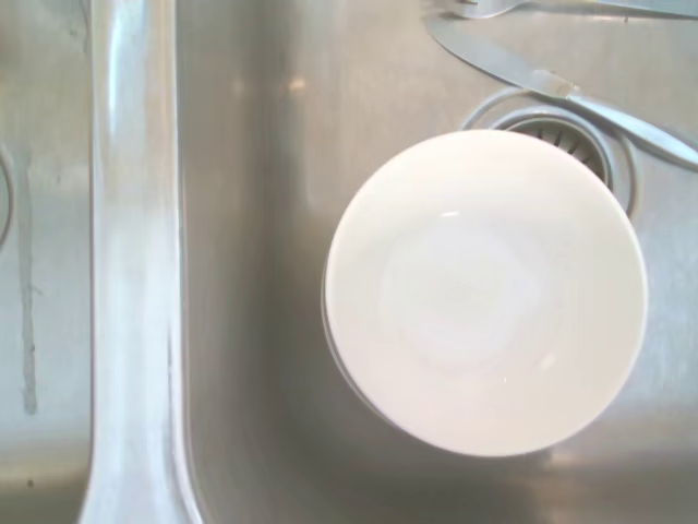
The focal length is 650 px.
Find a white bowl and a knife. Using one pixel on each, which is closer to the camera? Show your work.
White bowl: at (485, 288), depth ≈ 33.9 cm
Knife: at (556, 88), depth ≈ 41.6 cm
Depths: 33.9 < 41.6
Closer to the camera: white bowl
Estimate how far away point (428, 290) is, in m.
0.34
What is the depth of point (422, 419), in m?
0.31
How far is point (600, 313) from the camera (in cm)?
32.1
